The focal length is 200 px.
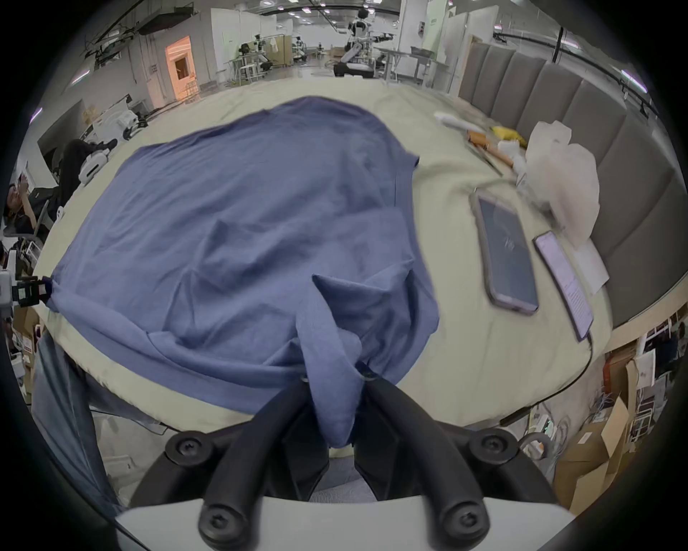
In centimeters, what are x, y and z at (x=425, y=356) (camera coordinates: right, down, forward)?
(6.1, 6.0, 13.7)

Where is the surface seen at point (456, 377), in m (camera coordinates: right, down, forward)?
(0.086, 0.078, 0.129)

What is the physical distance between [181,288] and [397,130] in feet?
1.312

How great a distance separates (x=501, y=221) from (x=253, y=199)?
0.297m

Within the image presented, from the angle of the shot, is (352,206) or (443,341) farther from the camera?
(352,206)

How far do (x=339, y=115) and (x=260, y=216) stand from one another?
279mm

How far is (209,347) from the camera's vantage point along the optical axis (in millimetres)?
122

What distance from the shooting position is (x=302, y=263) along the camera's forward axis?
162mm

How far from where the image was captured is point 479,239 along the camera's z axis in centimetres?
19.2

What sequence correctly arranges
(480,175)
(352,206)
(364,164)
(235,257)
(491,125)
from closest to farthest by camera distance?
(235,257) → (352,206) → (364,164) → (480,175) → (491,125)

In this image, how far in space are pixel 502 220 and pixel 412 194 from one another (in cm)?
12.8

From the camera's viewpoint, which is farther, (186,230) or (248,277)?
(186,230)

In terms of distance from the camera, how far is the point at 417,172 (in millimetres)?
236

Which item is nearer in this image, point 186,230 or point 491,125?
point 186,230

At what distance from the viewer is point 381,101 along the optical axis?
401mm

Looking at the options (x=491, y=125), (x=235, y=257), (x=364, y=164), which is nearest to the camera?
(x=235, y=257)

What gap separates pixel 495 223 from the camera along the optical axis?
0.201 meters

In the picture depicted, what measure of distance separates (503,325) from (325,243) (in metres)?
0.181

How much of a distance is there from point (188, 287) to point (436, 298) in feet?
0.683

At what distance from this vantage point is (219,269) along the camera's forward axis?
0.480 feet

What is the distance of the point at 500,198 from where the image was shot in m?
0.231

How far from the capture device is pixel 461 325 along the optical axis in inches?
5.83

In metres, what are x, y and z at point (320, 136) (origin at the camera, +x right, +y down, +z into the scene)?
(-0.037, -0.220, 0.271)
